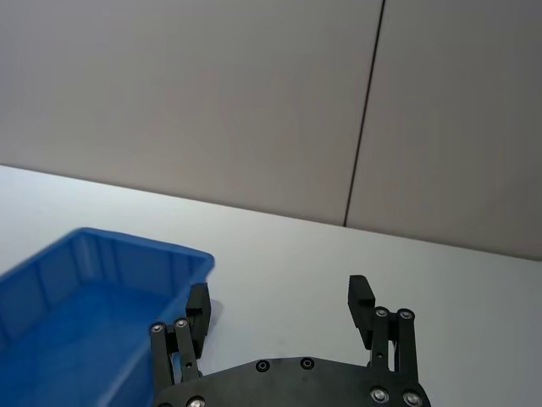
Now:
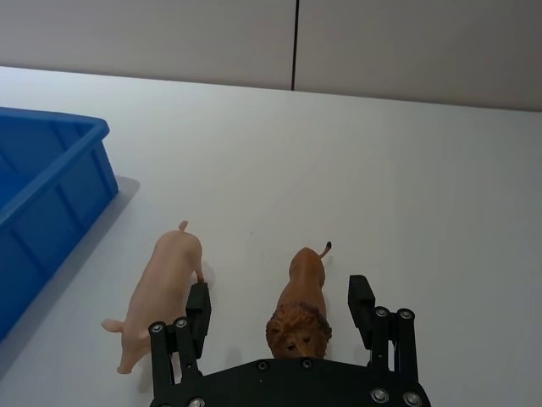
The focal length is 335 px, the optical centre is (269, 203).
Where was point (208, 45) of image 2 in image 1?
[278, 185]
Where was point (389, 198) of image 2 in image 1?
[444, 342]
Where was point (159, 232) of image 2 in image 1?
[246, 356]
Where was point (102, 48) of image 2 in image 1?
[189, 179]
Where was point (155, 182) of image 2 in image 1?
[237, 306]
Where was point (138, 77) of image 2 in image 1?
[213, 203]
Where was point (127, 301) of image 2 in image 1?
out of view
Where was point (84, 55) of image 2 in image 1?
[173, 182]
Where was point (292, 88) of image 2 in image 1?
[344, 224]
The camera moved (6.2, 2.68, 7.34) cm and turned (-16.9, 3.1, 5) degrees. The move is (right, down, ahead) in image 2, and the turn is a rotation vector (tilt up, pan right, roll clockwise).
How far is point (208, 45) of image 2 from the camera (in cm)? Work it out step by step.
In image 1: (278, 185)
Lens distortion: small
Without the rotation = (278, 185) rotated by (16.9, -3.1, -5) degrees = (254, 81)
Disparity in x = 254 - 208 = 46 px
Pixels from centre = 254 - 269 = -15 px
Depth = (focal length * move right - pixels from centre * move ahead) / disparity = (335 * 6.2 - (-15) * 7.34) / 46 = (2077 - (-110.1)) / 46 = 2187.1 / 46 = 47.5 cm
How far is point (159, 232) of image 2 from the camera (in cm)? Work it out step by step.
In image 1: (246, 356)
Lens distortion: small
Without the rotation = (246, 356) rotated by (16.9, -3.1, -5) degrees = (239, 250)
Disparity in x = 239 - 159 = 80 px
Pixels from centre = 239 - 269 = -30 px
Depth = (focal length * move right - pixels from centre * move ahead) / disparity = (335 * 6.2 - (-30) * 7.34) / 80 = (2077 - (-220.2)) / 80 = 2297.2 / 80 = 28.7 cm
